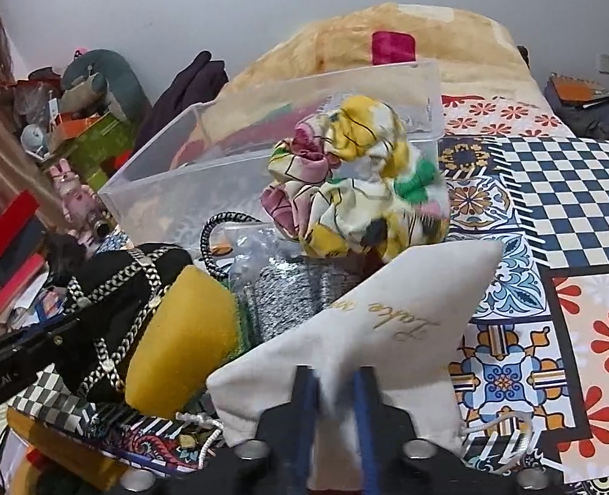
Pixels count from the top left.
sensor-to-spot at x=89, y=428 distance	184 mm
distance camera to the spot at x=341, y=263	155 mm
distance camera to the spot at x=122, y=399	178 mm
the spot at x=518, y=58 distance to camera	574 mm
